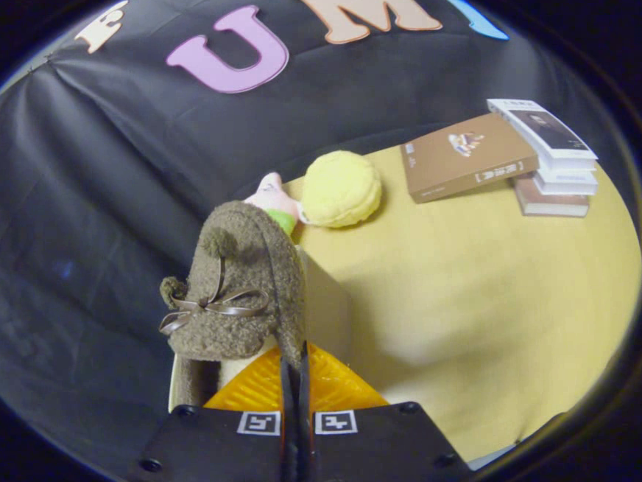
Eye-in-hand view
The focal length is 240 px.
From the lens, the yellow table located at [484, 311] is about 28.7 centimetres away.
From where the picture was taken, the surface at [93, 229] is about 49.4 centimetres away.
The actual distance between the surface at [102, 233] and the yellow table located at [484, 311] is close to 95.8 centimetres.
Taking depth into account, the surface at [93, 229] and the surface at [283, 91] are 73.6 centimetres apart.
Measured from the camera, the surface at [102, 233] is 52.0 centimetres away.
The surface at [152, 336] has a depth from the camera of 60.1 centimetres.
